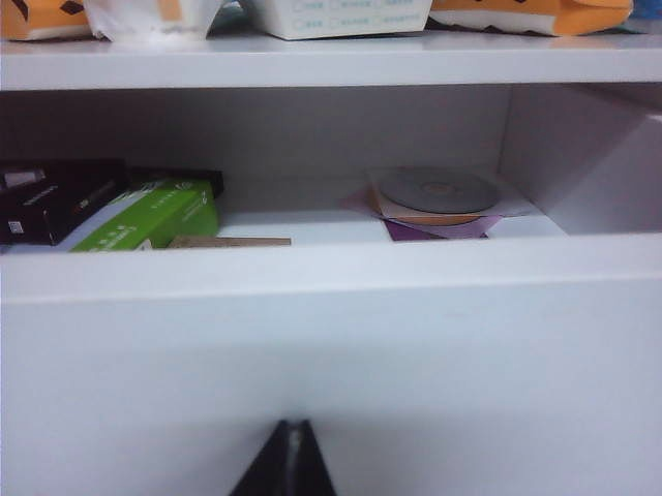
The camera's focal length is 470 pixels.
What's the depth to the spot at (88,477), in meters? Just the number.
0.10

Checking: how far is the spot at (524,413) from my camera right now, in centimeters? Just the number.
11

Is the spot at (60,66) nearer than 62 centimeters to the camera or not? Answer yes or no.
Yes

